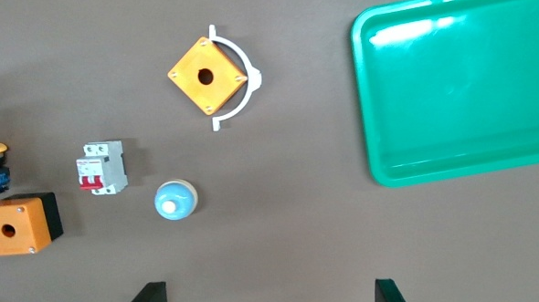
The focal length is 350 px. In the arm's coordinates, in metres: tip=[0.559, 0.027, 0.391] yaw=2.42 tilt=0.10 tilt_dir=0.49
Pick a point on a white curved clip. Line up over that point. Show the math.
White curved clip: pixel (254, 75)
Going straight down, the gripper lands at: (294, 142)
Offset right in the picture ≈ -0.056 m
Offset up in the picture ≈ 0.104 m
Picture right, in the arm's axes = (cos(yaw), sin(yaw)) = (cos(2.42), sin(2.42)) = (-0.751, 0.661)
Picture up, in the arm's axes = (-sin(yaw), cos(yaw)) = (-0.661, -0.751)
Move = offset right × picture right + offset up × picture up = -0.056 × (-0.751, 0.661) + 0.104 × (-0.661, -0.751) = (-0.027, -0.115) m
Goal = tip + move = (0.559, 0.027) + (-0.027, -0.115) = (0.532, -0.088) m
Distance to move = √((-0.027)² + (-0.115)²) = 0.118 m
Lined up already (within 0.02 m)? 0.118 ≥ 0.02, so no
